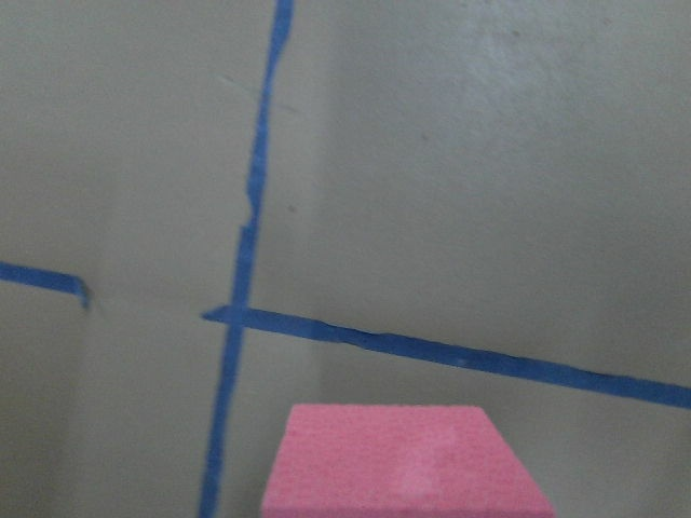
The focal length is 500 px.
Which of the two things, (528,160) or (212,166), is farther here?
(212,166)

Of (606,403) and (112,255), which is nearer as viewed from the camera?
(606,403)

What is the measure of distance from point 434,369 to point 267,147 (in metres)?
0.139

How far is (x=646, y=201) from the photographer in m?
0.229

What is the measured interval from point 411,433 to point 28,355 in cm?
23.3

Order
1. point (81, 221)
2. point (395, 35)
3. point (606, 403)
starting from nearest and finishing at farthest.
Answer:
point (606, 403), point (395, 35), point (81, 221)

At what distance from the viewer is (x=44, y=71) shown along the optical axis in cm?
27.6

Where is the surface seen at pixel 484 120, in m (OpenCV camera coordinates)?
(0.066, -0.066, 0.241)

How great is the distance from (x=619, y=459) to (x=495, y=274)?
0.100 meters

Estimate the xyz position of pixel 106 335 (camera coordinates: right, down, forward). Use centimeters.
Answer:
(-12.7, 4.1, 26.4)

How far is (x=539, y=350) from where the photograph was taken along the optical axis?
0.764 feet

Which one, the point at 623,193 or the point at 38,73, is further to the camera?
the point at 38,73

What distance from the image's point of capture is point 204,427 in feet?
0.835

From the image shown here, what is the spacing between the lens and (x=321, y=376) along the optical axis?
247 millimetres

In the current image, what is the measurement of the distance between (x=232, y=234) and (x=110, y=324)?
0.082m

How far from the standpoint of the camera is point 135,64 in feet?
0.880

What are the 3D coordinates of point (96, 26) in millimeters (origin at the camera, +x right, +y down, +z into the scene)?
(-137, -127, 272)

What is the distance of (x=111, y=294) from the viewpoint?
26.5cm

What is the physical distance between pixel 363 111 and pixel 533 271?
113 millimetres

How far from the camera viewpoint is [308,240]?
0.822 ft

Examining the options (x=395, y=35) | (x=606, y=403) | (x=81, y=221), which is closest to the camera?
(x=606, y=403)

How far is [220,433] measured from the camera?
0.253 metres

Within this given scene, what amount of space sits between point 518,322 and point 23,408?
0.264 metres
